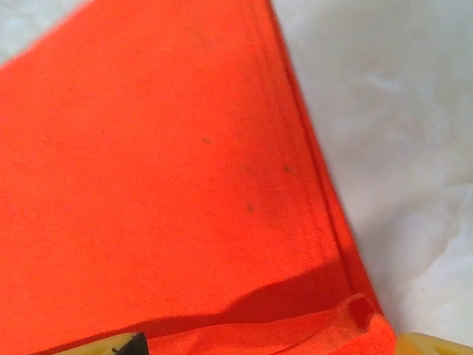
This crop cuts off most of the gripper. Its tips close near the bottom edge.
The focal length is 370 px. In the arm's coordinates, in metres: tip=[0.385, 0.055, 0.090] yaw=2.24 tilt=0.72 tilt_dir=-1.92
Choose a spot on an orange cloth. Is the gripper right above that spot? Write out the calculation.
Orange cloth: pixel (149, 192)
Spot straight below the gripper: (340, 315)
Offset right in the image ≈ -0.116 m
Offset up in the image ≈ 0.065 m
Image right, in the arm's axes = (cos(yaw), sin(yaw)) = (cos(2.24), sin(2.24)) = (-0.620, 0.784)
Image up, in the arm's axes = (-sin(yaw), cos(yaw)) = (-0.784, -0.620)
Move = offset right × image right + offset up × image up = -0.116 × (-0.620, 0.784) + 0.065 × (-0.784, -0.620) = (0.021, -0.131) m
New position = tip + move = (0.385, 0.055) + (0.021, -0.131) = (0.406, -0.076) m
Length of the move = √(0.021² + (-0.131)²) = 0.133 m
Lined up (within 0.02 m)? 0.133 ≥ 0.02, so no
